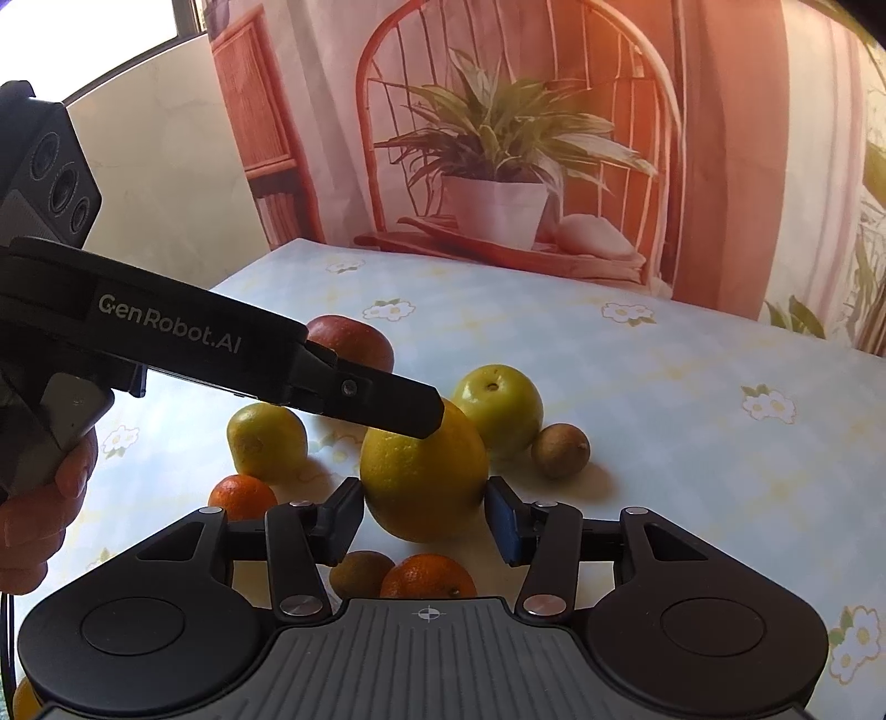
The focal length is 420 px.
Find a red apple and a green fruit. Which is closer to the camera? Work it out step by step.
Red apple: at (355, 341), depth ≈ 22.8 cm
Green fruit: at (496, 396), depth ≈ 19.4 cm
Compare the depths: 19.4 < 22.8
Closer to the camera: green fruit
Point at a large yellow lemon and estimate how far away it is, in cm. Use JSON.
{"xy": [422, 488], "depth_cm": 13.4}
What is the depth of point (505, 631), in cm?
5.0
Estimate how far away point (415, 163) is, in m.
0.482
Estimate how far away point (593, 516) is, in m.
0.177
